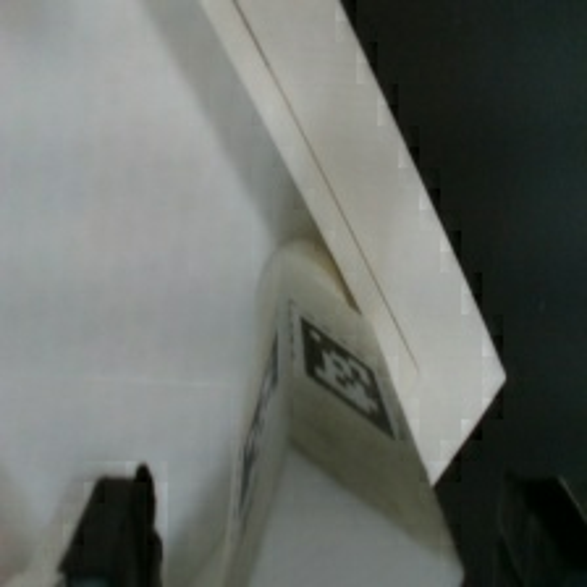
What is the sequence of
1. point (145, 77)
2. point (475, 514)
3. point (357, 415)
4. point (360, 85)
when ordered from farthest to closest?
point (475, 514), point (145, 77), point (360, 85), point (357, 415)

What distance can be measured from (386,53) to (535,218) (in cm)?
6.8

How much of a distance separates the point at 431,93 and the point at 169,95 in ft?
0.297

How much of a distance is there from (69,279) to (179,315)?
3.9cm

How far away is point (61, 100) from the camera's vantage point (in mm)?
138

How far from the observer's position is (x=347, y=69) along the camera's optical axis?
115 millimetres

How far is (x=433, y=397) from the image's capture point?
134mm

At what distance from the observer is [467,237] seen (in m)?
0.155

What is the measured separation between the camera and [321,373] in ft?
0.282

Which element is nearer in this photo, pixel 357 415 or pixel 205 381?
pixel 357 415

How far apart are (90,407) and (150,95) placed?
0.228 ft

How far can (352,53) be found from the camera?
114 millimetres

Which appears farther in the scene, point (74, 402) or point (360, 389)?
point (74, 402)

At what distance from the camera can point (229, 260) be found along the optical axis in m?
0.150

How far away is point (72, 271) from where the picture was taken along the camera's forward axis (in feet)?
0.483

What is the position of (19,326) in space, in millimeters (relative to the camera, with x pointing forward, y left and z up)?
(149, 100, -8)

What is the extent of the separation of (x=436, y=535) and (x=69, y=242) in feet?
0.434

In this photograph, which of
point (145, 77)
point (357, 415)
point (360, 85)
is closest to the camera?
point (357, 415)

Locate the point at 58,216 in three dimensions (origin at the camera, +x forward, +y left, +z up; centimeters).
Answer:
(14.4, 8.3, 1.4)

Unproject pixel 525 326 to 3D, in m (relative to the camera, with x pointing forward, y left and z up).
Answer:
(0.163, -0.089, -0.008)

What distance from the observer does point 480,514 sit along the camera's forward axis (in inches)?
6.91

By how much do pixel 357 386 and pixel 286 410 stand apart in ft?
0.088
